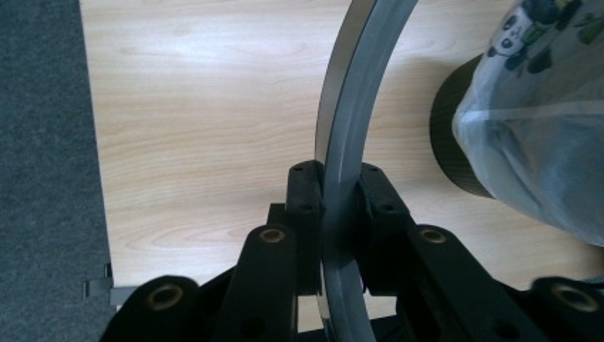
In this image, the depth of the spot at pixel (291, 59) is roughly 0.386 m.
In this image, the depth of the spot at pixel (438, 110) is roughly 0.401 m.
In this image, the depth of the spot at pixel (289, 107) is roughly 0.387 m.
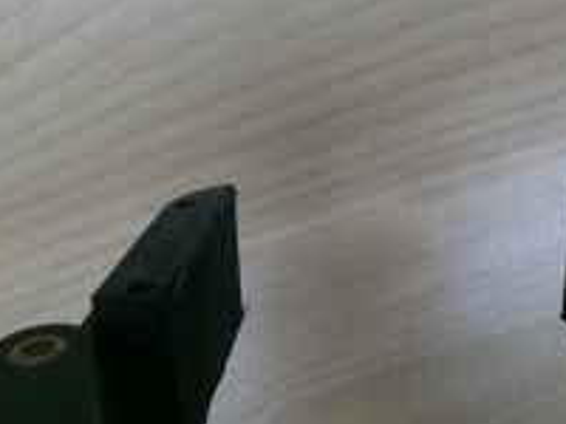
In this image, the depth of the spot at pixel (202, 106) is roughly 0.144 m.
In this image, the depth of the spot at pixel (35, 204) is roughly 0.151 m.
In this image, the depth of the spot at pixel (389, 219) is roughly 0.147 m.
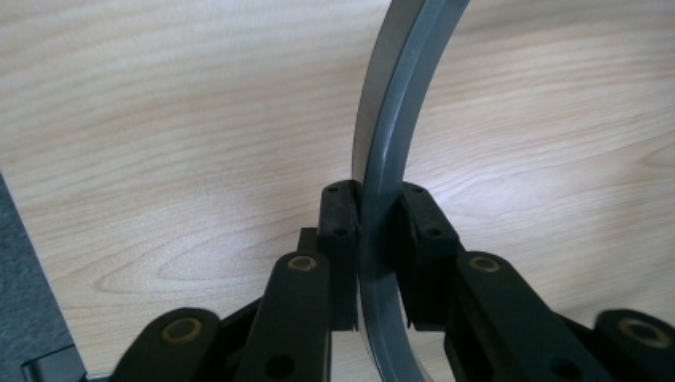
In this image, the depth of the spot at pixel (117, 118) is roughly 0.152 m.
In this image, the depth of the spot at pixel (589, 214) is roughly 0.206 m.
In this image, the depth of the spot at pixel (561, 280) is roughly 0.214 m.
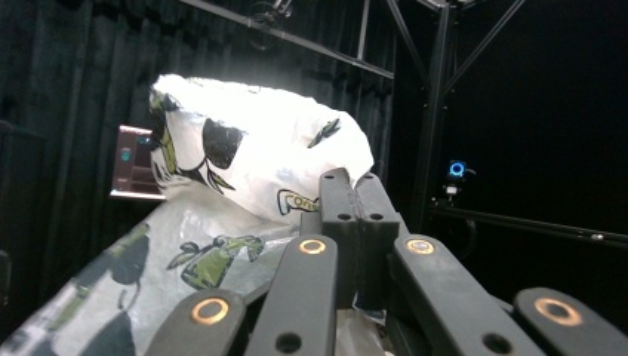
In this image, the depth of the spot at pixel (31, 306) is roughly 1.603 m.
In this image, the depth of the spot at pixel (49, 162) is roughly 1.621 m.
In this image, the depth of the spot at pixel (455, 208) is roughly 1.454 m.
